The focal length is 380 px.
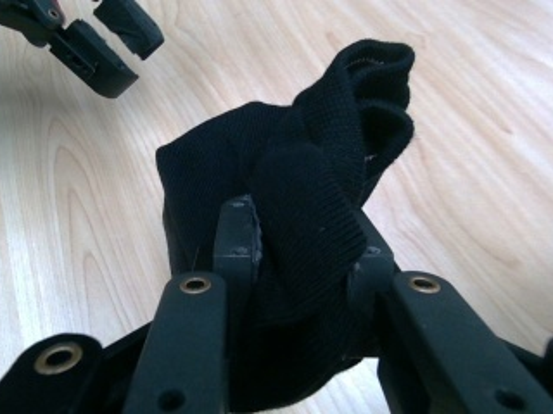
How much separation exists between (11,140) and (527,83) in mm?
377

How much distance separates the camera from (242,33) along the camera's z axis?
30.5 cm

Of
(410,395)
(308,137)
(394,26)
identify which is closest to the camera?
(410,395)

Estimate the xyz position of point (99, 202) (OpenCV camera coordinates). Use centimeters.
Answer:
(-11.6, -0.3, 23.9)

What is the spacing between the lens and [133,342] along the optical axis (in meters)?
0.066

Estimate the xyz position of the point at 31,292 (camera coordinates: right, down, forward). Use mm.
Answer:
(-145, 51, 214)

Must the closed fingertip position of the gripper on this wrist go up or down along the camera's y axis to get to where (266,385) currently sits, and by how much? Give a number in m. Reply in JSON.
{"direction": "down", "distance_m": 0.029}

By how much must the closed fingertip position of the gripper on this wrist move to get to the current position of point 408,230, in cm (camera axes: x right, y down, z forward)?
(7.6, 0.5, 11.5)

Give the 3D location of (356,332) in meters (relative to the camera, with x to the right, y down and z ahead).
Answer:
(0.016, 0.025, 0.076)

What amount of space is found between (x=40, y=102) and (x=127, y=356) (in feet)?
0.937

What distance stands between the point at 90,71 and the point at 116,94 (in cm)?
1.7

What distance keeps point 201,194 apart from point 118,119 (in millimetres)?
207

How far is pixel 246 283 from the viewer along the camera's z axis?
0.250 feet

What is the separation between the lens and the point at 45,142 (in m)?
0.262

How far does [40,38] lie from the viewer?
0.175 m

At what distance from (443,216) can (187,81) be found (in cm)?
20.3

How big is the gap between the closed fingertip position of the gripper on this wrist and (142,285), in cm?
13.6

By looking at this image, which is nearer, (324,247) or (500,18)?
(324,247)

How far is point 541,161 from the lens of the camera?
0.249m

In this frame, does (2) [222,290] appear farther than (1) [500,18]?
No

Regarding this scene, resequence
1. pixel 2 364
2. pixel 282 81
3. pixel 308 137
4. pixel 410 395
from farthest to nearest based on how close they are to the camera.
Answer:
1. pixel 282 81
2. pixel 2 364
3. pixel 308 137
4. pixel 410 395

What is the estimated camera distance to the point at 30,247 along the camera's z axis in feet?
0.742

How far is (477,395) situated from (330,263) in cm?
3.4

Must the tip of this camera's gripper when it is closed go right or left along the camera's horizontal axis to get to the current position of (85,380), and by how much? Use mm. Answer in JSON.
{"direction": "left", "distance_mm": 30}

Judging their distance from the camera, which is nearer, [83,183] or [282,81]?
[83,183]

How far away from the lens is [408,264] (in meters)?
0.219

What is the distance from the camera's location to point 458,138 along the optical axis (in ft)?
0.843
